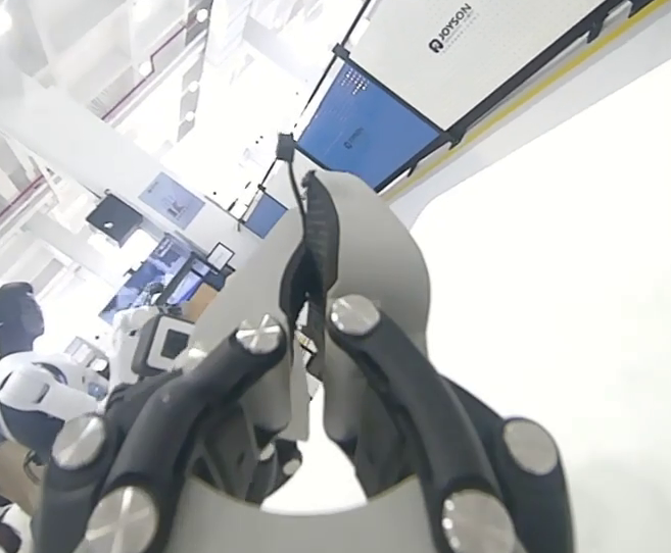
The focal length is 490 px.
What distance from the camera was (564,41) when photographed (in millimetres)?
2207

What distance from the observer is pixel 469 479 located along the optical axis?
0.218 ft

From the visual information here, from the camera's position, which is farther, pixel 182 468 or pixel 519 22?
pixel 519 22

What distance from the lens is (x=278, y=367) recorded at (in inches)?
3.44

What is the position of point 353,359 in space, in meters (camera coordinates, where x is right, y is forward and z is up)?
(0.004, 0.088, -0.014)

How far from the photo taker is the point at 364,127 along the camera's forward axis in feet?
11.32

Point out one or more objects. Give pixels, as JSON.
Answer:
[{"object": "black zip tie", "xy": [283, 146]}]

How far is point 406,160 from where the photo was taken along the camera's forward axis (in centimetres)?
348.0

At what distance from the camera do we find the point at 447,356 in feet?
1.37

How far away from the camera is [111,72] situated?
5.49 metres

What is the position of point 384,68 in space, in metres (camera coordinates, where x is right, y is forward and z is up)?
(0.350, 2.923, 1.404)

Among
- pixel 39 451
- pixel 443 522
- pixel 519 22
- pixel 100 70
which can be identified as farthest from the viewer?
pixel 100 70

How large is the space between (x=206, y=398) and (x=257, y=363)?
0.036 ft

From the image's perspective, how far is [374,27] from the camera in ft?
8.89

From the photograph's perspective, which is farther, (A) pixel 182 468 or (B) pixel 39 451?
(B) pixel 39 451

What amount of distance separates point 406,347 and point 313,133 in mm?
3951

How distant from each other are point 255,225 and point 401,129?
72.96 inches

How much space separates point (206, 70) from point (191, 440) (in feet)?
23.55
